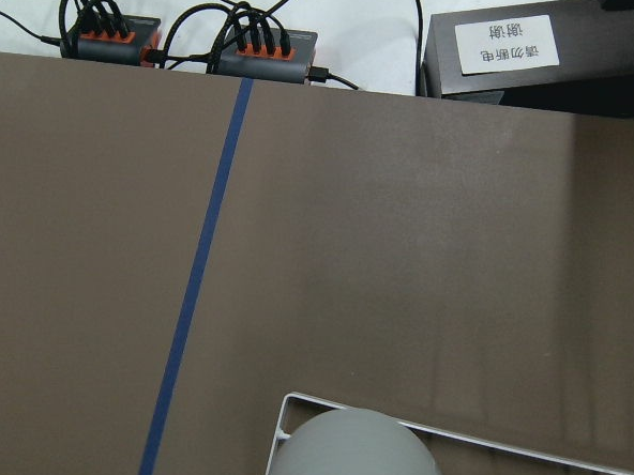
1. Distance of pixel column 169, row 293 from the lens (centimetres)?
36.4 cm
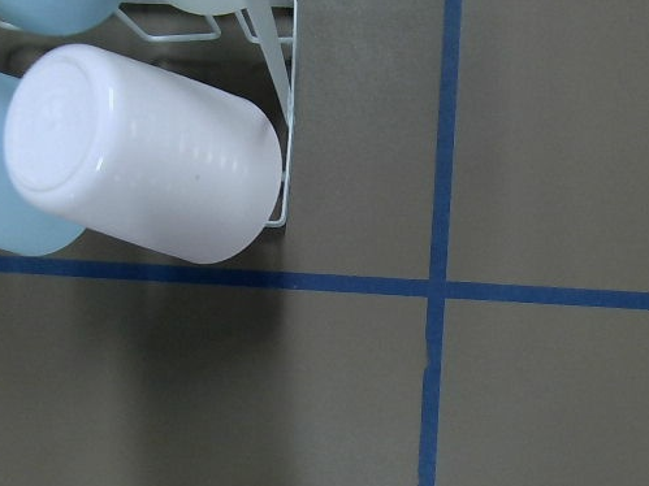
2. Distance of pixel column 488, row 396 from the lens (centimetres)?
33.9 cm
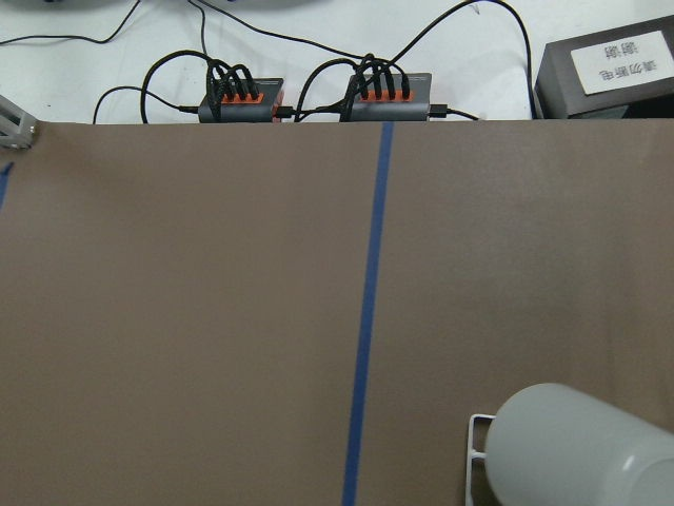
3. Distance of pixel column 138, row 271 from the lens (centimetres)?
44.8 cm
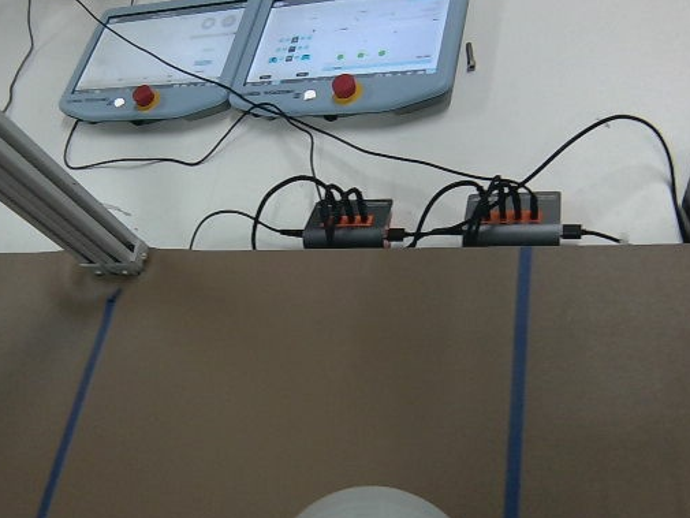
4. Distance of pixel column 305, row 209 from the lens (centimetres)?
75.8 cm
